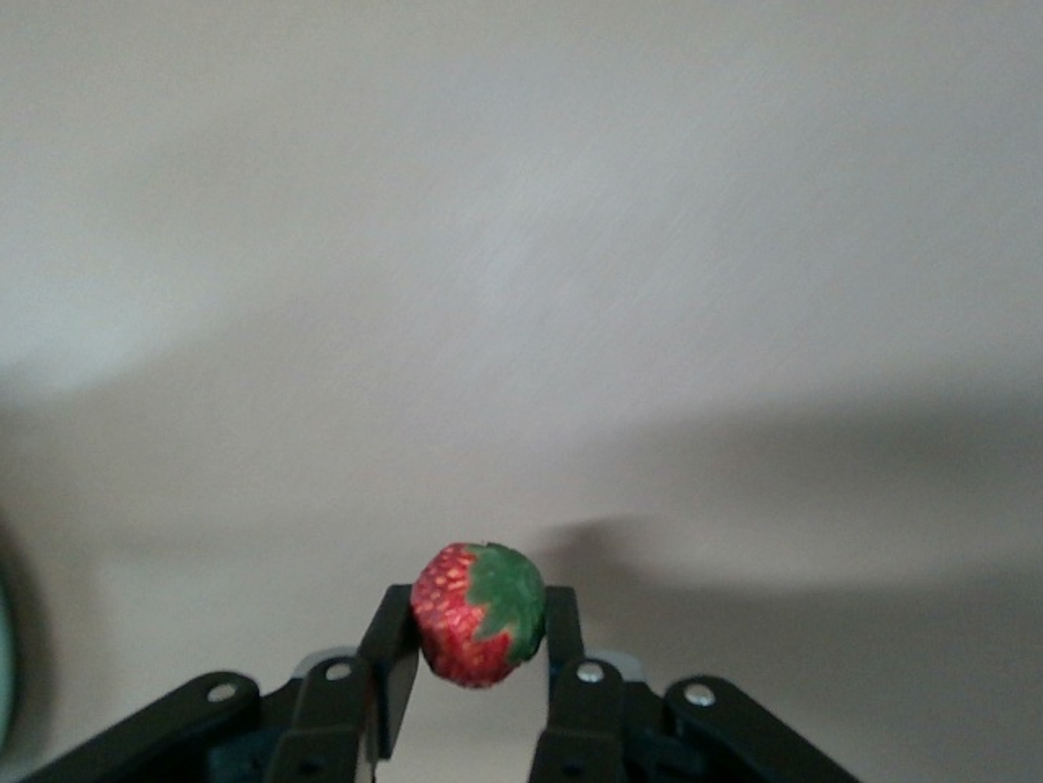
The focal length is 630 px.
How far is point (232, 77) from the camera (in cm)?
22.7
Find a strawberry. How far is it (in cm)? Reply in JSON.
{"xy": [476, 614], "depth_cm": 13.9}
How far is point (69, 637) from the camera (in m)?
0.28
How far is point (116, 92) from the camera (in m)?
0.24
